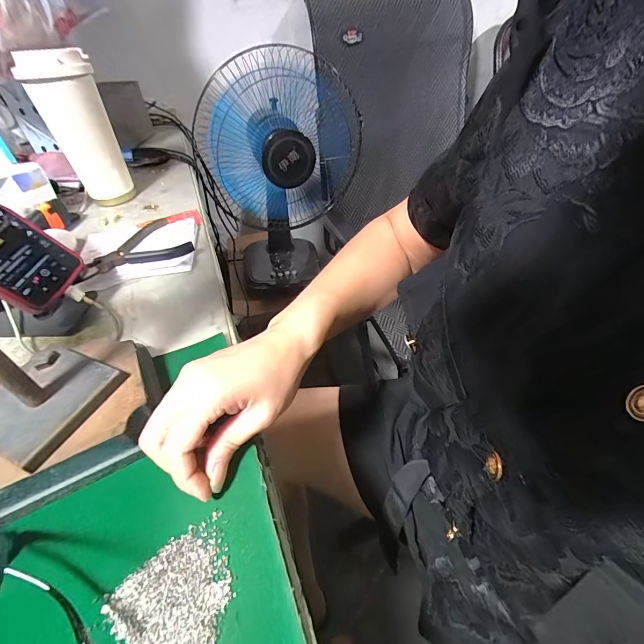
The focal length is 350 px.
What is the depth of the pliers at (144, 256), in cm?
45.3
